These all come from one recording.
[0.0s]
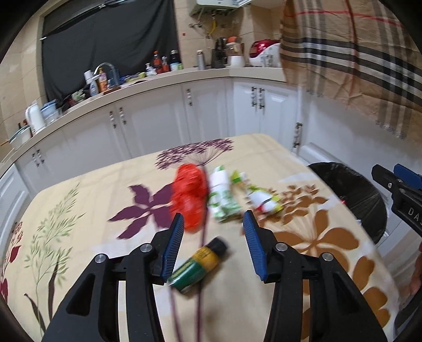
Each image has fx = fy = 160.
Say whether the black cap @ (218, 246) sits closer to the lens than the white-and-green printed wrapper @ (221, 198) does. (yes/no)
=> yes
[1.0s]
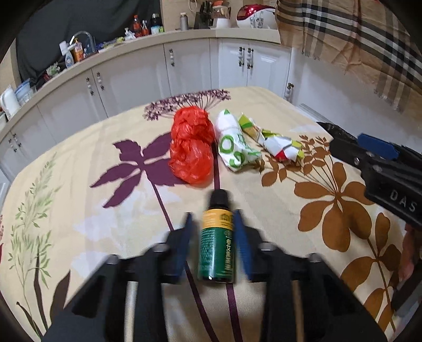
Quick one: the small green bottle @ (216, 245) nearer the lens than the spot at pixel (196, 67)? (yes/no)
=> yes
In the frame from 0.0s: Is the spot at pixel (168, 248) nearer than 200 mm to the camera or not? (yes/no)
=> yes
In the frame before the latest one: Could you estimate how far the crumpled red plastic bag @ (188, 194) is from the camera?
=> It's about 199 mm away.
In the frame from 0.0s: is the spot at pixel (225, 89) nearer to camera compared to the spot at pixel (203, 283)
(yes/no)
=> no
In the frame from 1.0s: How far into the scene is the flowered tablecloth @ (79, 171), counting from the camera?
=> Somewhere near 173 mm.
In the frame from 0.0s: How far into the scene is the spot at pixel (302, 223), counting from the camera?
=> The spot at pixel (302, 223) sits about 174 mm away.
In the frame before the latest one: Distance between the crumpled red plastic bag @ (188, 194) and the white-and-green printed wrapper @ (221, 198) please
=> It's about 41 mm.
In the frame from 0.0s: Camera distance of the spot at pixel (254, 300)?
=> I'd say 114 mm.
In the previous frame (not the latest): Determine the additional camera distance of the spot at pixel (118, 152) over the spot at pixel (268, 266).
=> About 896 mm.
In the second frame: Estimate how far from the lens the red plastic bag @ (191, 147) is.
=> Estimated at 150 mm.
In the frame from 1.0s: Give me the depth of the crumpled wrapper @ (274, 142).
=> Estimated at 165 mm.
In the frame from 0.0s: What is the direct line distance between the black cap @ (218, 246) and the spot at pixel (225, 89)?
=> Just about 1080 mm.
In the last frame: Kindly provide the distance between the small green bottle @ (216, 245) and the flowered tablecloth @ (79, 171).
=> Looks like 214 mm.
